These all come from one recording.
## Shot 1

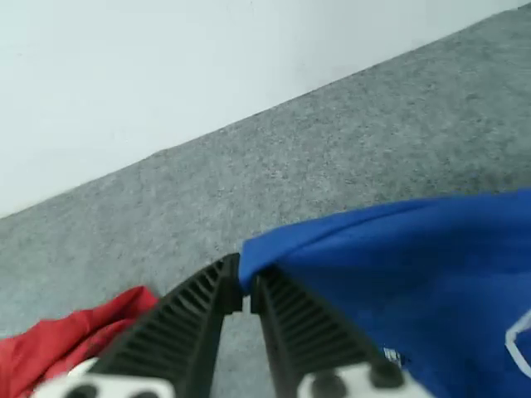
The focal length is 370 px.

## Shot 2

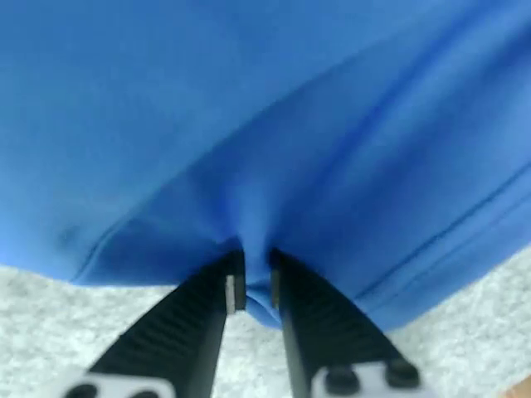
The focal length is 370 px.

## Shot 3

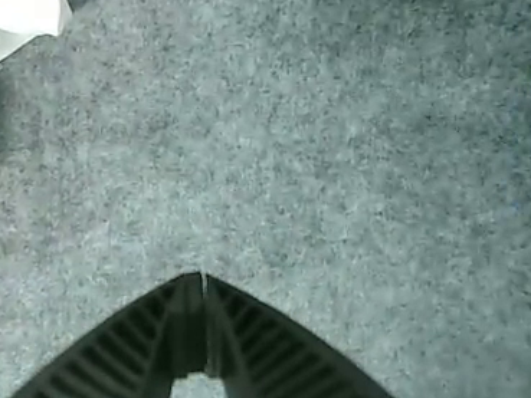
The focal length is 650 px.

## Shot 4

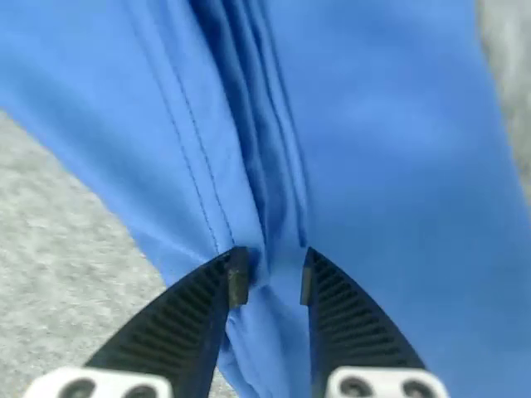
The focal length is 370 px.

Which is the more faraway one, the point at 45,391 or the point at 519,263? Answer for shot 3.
the point at 519,263
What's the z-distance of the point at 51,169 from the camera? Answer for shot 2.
3.7 in
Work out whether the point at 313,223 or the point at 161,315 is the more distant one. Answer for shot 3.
the point at 313,223
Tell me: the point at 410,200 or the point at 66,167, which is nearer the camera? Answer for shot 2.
the point at 66,167
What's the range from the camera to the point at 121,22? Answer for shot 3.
8.5 in
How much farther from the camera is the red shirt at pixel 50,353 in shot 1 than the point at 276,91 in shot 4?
5.7 in
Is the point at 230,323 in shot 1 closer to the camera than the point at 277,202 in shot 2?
no
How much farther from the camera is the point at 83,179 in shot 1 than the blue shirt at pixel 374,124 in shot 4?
14.8 in
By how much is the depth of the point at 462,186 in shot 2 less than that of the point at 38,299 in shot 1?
11.8 in
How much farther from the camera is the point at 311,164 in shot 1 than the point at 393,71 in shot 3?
7.1 in
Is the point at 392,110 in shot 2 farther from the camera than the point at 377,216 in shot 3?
no
